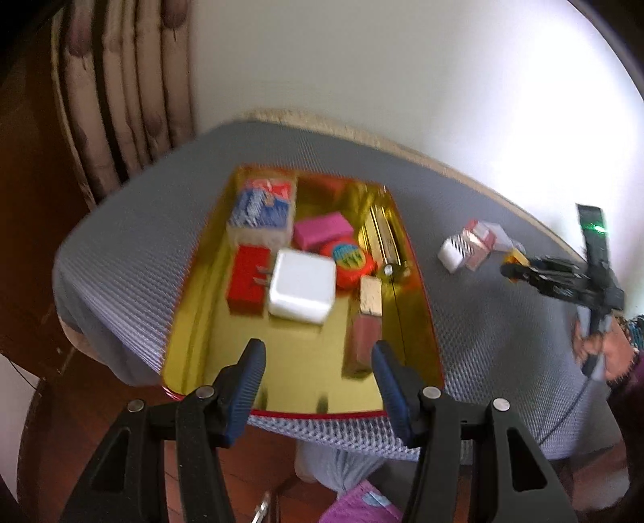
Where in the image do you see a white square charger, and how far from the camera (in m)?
(302,292), 0.187 m

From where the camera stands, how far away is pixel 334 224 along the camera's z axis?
0.26 meters

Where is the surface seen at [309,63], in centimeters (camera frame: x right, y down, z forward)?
(-2.0, -51.0, 43.1)

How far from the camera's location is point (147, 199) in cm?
28.2

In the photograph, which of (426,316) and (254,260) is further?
(254,260)

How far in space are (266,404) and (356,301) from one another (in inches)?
4.62

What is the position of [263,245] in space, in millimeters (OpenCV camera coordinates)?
(-50, -28, 226)

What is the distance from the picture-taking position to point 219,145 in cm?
40.6

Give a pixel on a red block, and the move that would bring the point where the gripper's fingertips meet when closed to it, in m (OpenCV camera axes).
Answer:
(248, 280), offset (-0.058, -0.031, 0.072)

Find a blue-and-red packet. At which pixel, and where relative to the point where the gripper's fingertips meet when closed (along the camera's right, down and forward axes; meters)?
(264, 209), offset (-0.051, -0.098, 0.099)

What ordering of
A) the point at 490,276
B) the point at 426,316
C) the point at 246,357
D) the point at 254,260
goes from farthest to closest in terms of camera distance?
1. the point at 490,276
2. the point at 254,260
3. the point at 426,316
4. the point at 246,357

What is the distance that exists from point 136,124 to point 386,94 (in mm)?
651

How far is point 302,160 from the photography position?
1.338 ft

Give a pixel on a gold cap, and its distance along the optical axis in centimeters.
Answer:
(370, 296), 20.7 centimeters

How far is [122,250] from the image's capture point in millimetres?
225

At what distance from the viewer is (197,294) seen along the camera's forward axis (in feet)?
0.59

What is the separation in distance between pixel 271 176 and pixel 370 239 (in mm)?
133

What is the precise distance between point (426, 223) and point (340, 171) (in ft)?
0.56

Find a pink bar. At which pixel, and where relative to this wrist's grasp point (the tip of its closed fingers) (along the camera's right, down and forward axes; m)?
(322, 229), offset (0.005, -0.082, 0.121)

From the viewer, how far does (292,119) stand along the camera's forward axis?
50.9 centimetres

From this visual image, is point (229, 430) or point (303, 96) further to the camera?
point (303, 96)

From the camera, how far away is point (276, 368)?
0.19 meters

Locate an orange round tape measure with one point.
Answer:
[350,260]
